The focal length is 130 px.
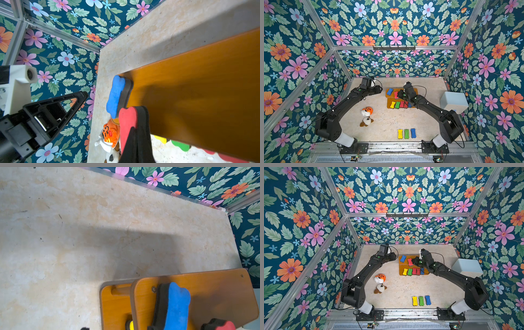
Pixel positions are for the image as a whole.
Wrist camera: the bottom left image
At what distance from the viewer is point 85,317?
9.68 inches

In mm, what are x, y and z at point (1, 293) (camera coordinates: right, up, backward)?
(-214, -70, -196)

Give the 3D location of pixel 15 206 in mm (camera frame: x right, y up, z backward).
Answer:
(-225, 76, -246)

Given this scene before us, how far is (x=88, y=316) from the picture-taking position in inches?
9.81

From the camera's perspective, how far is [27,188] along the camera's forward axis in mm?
267

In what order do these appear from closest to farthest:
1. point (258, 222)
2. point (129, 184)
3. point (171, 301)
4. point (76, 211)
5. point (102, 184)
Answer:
point (171, 301) → point (76, 211) → point (102, 184) → point (129, 184) → point (258, 222)

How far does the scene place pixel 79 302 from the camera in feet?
0.816

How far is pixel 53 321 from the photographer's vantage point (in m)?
0.219

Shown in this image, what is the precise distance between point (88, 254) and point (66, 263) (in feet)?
0.161

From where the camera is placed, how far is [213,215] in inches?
24.40

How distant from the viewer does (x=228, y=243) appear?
62.1 centimetres

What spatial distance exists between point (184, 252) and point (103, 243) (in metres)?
0.288

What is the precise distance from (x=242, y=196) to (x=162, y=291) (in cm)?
72.6

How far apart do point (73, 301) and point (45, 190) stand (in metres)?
0.232

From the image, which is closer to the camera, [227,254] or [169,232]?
[169,232]

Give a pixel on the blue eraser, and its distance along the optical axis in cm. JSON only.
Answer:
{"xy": [174, 313], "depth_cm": 14.9}

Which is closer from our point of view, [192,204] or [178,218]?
[178,218]

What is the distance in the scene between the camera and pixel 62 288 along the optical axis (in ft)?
0.792
